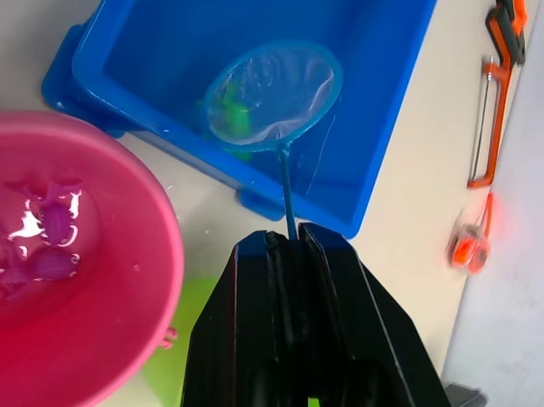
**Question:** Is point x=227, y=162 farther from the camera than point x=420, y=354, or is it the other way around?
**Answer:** point x=227, y=162

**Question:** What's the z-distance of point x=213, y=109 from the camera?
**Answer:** around 185 millimetres

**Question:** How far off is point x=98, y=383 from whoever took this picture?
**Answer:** around 139 millimetres

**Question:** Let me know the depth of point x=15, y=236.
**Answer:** around 175 millimetres

